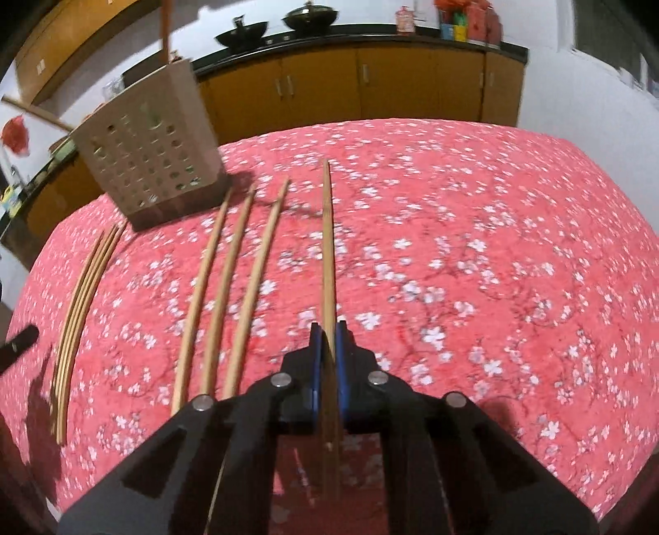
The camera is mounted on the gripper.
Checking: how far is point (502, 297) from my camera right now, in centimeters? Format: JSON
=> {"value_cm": 13}
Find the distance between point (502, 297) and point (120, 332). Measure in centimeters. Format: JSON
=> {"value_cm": 27}
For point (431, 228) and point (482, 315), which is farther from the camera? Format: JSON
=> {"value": "point (431, 228)"}
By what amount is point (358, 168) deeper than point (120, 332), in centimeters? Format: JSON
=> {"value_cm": 9}
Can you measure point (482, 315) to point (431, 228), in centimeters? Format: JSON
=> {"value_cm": 7}
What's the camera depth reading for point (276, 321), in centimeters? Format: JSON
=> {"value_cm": 14}
